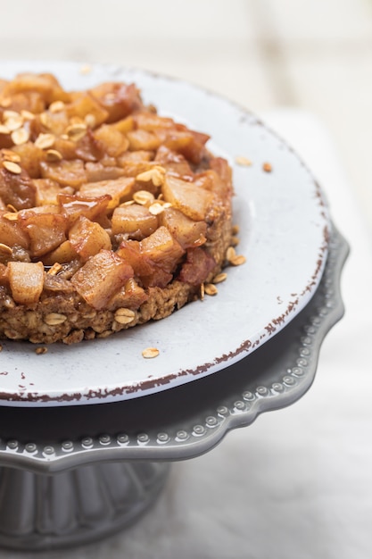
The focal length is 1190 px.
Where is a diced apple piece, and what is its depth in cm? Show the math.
Location: (101, 278)
Opposite edges: (81, 296), (122, 260)
Size in pixels = sqrt((122 - 81)**2 + (296 - 260)**2) = 55 px
Physical size ~ 2.1 cm
Depth = focal length * physical size / size in pixels = 1190 * 2.1 / 55 = 45.4 cm
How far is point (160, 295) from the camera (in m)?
0.478
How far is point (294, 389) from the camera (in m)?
0.470
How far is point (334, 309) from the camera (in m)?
0.513
